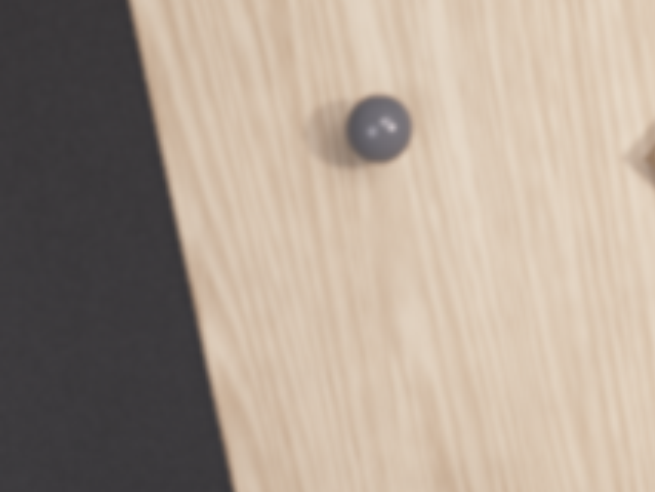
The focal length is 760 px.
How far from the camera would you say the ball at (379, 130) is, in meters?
~0.424 m

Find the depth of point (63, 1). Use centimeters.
~140.9 cm

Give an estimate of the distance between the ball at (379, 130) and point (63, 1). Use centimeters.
~115.8 cm

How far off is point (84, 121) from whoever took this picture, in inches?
~55.1 in

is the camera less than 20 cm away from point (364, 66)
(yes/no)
no

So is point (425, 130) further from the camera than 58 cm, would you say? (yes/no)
no

